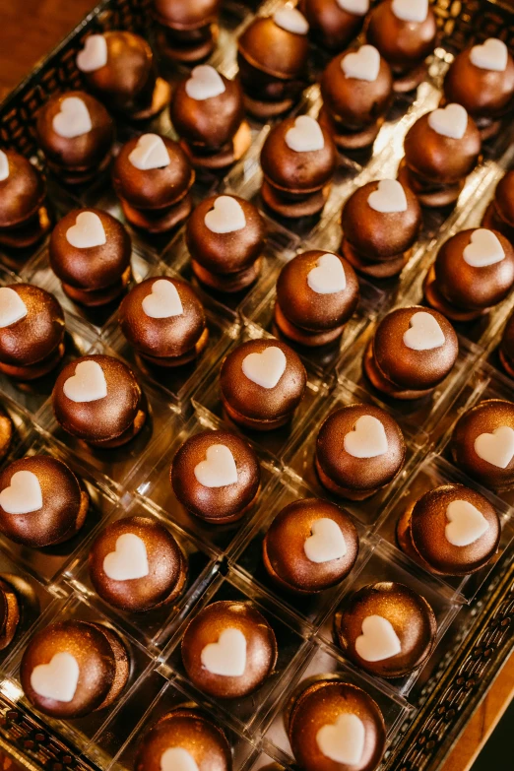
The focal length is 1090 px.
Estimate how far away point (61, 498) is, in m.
0.317
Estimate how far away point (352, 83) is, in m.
0.359
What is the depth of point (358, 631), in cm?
31.0
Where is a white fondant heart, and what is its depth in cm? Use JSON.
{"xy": [56, 677], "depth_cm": 29.6}
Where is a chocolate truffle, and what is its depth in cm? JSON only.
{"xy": [274, 62], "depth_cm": 36.9}
